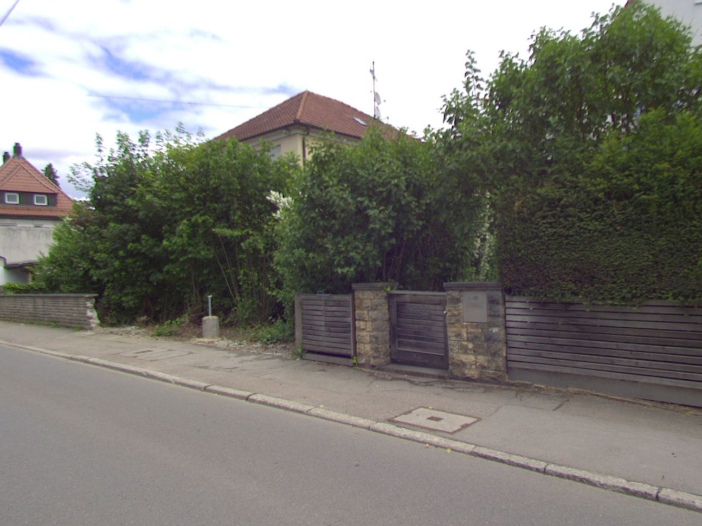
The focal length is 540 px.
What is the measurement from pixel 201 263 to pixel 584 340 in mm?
12096

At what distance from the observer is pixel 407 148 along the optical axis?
815 cm

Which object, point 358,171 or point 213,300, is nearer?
point 358,171

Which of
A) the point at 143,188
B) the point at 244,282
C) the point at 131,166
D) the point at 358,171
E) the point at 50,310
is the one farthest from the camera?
the point at 50,310

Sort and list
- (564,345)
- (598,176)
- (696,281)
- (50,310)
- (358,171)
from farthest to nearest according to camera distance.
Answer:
(50,310) > (358,171) > (564,345) > (598,176) > (696,281)

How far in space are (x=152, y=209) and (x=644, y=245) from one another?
13.3m

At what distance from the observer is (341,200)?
8058 millimetres

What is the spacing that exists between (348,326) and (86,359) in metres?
5.50

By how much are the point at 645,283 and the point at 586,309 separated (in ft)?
2.34

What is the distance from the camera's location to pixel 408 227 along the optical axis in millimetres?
8126

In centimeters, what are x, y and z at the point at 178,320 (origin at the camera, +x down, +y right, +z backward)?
(157, -483, -1553)

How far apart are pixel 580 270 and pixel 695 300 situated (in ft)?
3.85

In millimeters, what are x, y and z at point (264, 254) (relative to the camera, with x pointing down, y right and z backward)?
(-212, -2216, -14102)

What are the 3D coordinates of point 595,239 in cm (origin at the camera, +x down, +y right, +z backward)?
(-24, 265, -570)

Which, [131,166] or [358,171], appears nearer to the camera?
[358,171]

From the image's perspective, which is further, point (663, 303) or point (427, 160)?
point (427, 160)

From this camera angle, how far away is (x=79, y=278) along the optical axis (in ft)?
60.1

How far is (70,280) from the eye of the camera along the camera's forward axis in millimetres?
19205

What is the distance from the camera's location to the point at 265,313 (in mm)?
14538

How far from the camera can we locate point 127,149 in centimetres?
1614

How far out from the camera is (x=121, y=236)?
55.3 ft

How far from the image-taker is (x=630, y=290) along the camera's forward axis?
5.51 m

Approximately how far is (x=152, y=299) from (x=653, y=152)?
15405 millimetres
